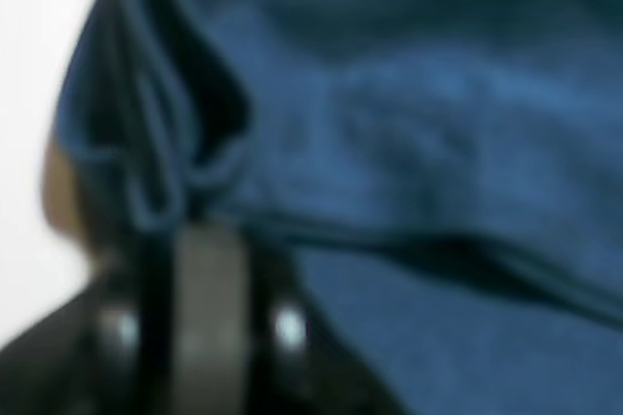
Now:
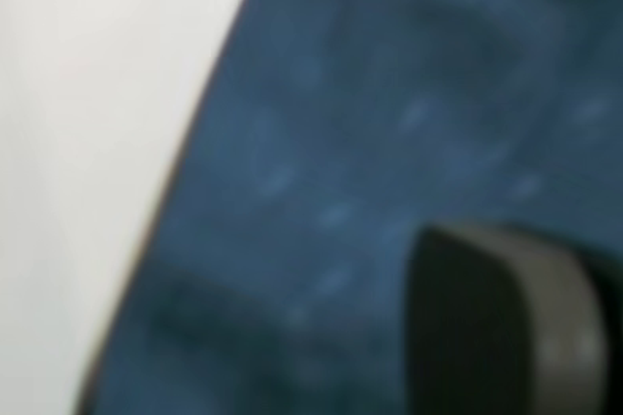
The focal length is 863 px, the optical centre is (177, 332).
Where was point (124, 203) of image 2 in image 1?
out of view
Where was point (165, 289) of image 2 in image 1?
out of view
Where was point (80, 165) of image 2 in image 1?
out of view
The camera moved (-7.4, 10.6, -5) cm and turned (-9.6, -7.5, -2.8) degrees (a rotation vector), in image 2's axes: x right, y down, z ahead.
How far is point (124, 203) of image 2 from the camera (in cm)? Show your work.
Match in image 1: out of view, so can't triangulate
Depth ≈ 17.9 cm
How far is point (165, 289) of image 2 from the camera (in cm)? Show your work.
Match in image 1: out of view, so can't triangulate
Depth ≈ 17.8 cm
